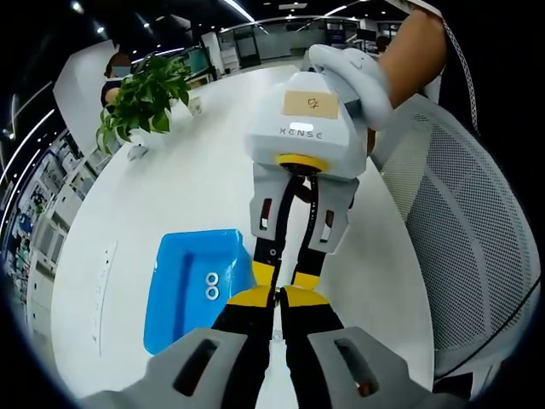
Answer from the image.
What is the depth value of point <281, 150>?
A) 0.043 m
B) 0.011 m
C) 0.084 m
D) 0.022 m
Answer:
C) 0.084 m
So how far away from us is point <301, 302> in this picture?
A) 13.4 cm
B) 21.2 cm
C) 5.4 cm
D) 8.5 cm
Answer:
D) 8.5 cm
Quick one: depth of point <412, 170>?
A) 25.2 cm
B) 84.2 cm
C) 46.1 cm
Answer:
A) 25.2 cm
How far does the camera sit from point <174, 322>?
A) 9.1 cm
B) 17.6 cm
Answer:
B) 17.6 cm
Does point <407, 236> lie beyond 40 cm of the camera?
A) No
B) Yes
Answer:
A) No
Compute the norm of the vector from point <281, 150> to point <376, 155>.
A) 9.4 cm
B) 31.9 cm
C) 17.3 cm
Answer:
B) 31.9 cm
